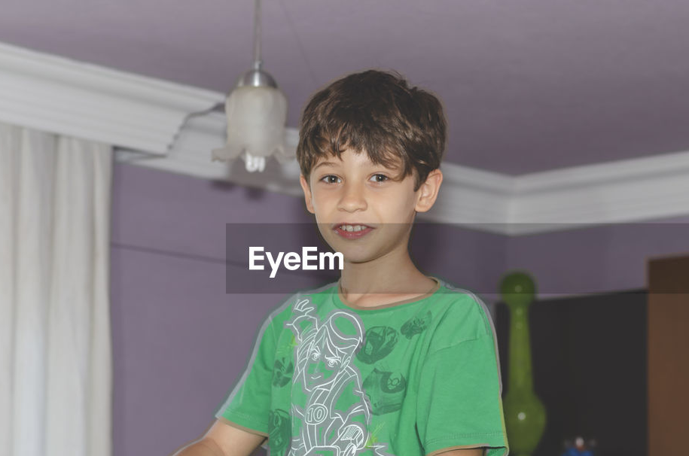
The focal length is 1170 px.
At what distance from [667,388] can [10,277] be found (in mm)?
2179

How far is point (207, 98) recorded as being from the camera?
3372 mm

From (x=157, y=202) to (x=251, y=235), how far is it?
0.42 meters

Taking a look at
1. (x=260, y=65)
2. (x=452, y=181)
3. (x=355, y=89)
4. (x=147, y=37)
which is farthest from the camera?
(x=452, y=181)

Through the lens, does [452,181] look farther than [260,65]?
Yes

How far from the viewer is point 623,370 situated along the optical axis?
4.16 metres

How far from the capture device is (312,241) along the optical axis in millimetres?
3652

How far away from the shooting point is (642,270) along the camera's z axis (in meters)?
4.12

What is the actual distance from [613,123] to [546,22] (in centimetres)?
93

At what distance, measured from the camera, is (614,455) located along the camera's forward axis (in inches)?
163

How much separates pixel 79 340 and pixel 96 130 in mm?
583

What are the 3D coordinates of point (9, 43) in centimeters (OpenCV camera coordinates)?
(-85, -47, 300)

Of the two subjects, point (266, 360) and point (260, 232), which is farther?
point (260, 232)

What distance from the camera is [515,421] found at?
3992mm

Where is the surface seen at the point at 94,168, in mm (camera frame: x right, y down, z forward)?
(-697, -164, 3285)

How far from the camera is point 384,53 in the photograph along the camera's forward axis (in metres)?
3.00

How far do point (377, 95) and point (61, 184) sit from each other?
7.26ft

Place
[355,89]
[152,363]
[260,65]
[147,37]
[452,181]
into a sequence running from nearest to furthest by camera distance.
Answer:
[355,89], [260,65], [147,37], [152,363], [452,181]

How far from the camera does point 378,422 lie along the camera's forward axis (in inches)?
44.1

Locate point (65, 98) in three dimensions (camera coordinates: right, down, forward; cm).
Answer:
(-75, -35, 319)

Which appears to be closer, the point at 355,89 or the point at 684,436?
the point at 355,89

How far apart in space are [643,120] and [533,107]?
0.37 metres

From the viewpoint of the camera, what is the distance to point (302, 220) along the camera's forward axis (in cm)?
386
